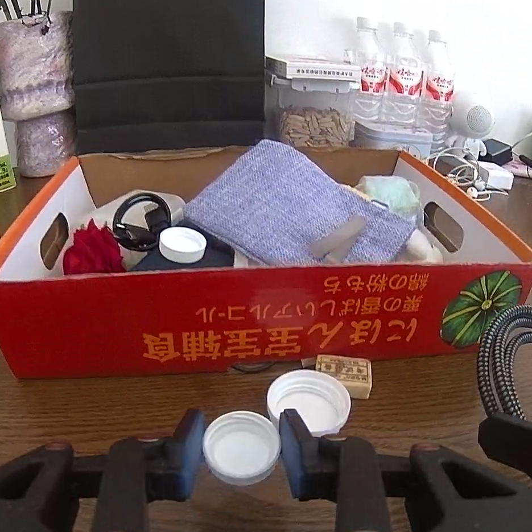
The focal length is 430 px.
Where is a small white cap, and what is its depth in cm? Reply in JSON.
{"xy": [322, 401], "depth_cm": 20.9}
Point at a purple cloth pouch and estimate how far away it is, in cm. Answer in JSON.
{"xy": [272, 203], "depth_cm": 28.1}
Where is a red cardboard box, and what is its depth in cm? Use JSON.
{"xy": [53, 324], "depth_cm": 20.7}
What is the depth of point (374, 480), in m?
0.080
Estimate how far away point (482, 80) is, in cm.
57.9
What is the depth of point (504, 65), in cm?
55.9
